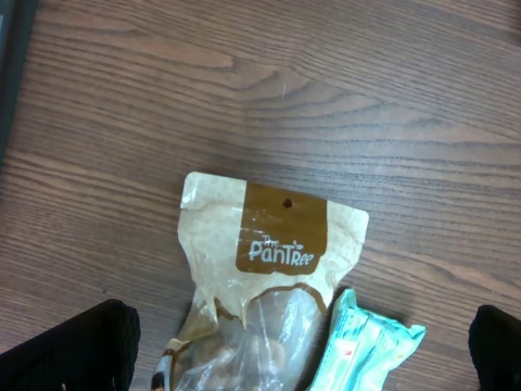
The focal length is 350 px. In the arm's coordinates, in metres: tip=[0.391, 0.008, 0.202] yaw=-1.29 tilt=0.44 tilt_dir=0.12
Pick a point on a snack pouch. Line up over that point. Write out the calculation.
Snack pouch: pixel (271, 239)
Where the gripper would land: (283, 239)
Offset right in the picture ~ -0.008 m
Offset up in the picture ~ 0.000 m
Picture right, in the arm's axes = (cos(yaw), sin(yaw)) = (cos(-1.29), sin(-1.29)) = (0.277, -0.961)
Picture up, in the arm's axes = (-sin(yaw), cos(yaw)) = (0.961, 0.277)
Move = offset right * picture right + offset up * picture up = -0.008 * (0.277, -0.961) + 0.000 * (0.961, 0.277) = (-0.002, 0.008) m
Goal = tip + move = (0.391, 0.008) + (-0.002, 0.008) = (0.389, 0.016) m
Distance to move = sqrt((-0.002)**2 + 0.008**2) = 0.008 m
Lined up already (within 0.02 m)? 0.008 < 0.02, so yes
